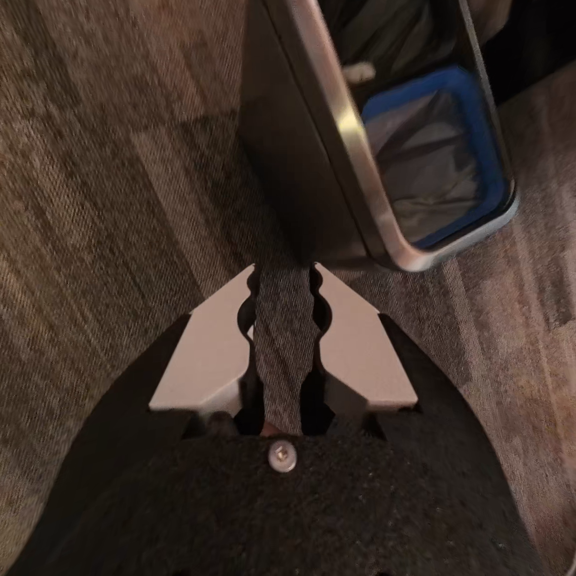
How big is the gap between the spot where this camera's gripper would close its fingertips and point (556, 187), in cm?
121.9

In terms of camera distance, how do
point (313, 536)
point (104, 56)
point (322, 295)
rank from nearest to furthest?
point (313, 536) → point (322, 295) → point (104, 56)

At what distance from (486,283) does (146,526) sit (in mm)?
1029

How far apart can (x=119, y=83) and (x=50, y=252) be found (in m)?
0.395

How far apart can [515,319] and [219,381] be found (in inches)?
44.71

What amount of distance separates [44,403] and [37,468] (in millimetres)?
150

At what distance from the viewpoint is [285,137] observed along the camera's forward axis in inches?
14.81

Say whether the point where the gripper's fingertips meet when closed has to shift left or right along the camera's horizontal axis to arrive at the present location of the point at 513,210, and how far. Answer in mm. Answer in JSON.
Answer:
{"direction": "right", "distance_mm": 294}

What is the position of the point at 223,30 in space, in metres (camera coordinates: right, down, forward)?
(-0.152, -0.602, 0.564)

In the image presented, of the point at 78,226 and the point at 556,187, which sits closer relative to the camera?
the point at 78,226

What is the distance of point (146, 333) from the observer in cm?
57.2

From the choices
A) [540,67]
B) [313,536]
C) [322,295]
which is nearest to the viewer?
[313,536]

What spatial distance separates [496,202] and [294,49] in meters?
0.309

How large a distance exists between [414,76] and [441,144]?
0.403ft

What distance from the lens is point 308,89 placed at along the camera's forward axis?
0.892 ft

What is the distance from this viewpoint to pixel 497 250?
31.76 inches

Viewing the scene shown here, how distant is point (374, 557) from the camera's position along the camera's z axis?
3.8 centimetres

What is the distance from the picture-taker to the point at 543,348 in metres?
0.894

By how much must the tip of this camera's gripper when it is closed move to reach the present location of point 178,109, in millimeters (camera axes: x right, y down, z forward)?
(-252, -394, 401)

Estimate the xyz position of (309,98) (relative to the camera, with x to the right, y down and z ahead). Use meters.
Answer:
(0.025, -0.216, 0.276)

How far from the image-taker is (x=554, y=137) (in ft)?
2.721

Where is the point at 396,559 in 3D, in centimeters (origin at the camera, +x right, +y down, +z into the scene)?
(1.7, 4.2, 3.8)

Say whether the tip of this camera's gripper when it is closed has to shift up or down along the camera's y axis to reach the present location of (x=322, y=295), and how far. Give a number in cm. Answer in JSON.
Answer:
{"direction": "down", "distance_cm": 1.8}

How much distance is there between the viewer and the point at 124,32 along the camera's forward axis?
519mm

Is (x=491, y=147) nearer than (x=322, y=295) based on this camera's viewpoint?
No

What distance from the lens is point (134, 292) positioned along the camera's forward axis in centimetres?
55.9
